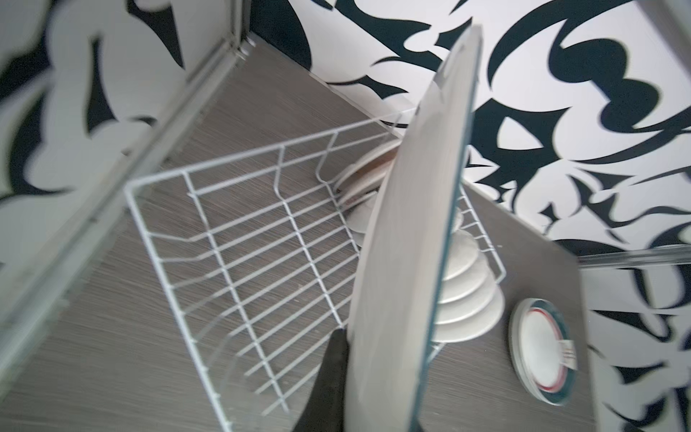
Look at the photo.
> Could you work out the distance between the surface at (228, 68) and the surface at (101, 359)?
Roughly 44.5 cm.
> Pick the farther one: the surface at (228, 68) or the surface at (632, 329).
The farther one is the surface at (632, 329).
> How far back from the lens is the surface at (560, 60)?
The surface at (560, 60) sits about 39.3 cm away.
